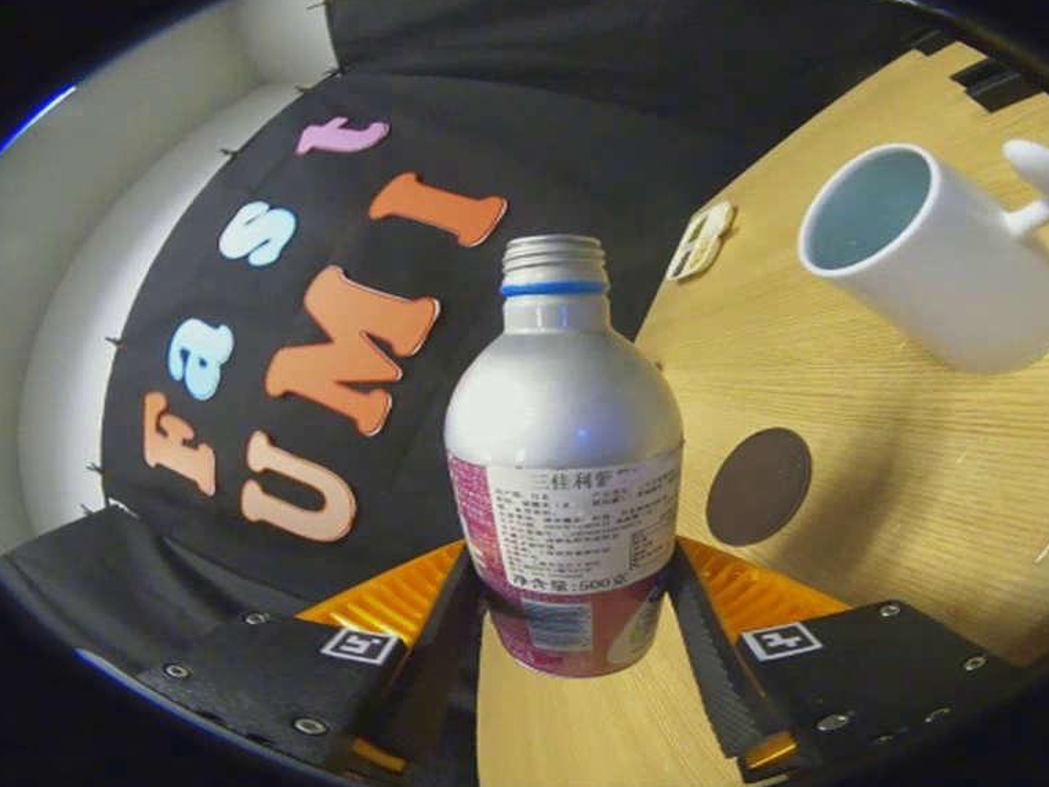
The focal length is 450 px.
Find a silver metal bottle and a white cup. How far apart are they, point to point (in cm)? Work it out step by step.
Silver metal bottle: at (562, 430), depth ≈ 9.9 cm
White cup: at (911, 240), depth ≈ 8.9 cm
Offset across the image ≈ 11.1 cm
Depth offset = 9.9 - 8.9 = 1.0 cm
Distance = √(offset across the image² + depth offset²) = √(11.1² + 1.0²) = 11.1 cm
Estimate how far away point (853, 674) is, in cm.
5.1
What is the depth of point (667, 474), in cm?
11.1
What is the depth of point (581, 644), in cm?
11.4
